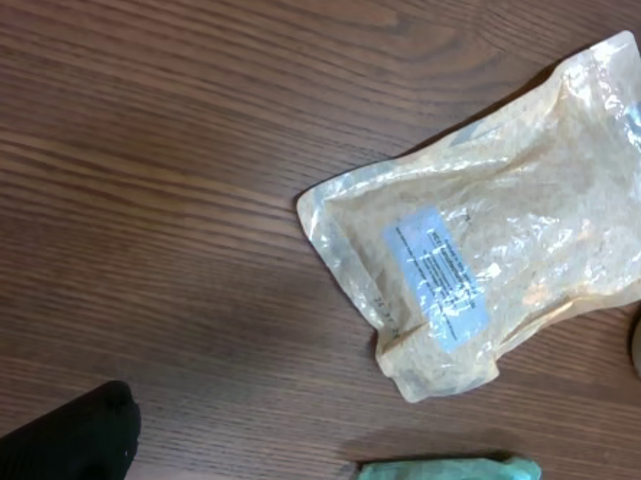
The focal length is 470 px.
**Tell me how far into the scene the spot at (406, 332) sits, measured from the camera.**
25.7 centimetres

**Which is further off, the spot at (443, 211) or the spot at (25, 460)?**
the spot at (443, 211)

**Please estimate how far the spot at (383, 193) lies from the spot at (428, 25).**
10.6 centimetres

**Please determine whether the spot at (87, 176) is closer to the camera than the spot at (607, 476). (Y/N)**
Y

